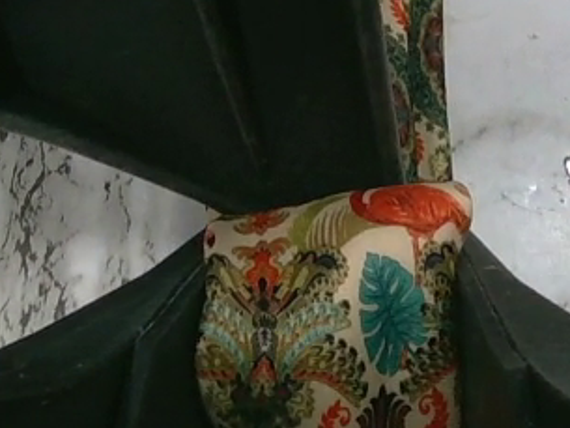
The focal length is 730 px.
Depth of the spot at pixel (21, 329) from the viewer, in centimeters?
About 16.2 centimeters
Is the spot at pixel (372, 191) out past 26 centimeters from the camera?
No
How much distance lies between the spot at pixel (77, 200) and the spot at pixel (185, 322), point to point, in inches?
About 2.7 inches
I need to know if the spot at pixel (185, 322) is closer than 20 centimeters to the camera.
Yes
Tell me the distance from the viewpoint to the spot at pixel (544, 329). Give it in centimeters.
About 8.7 centimeters
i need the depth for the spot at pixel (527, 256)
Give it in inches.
About 6.1 inches
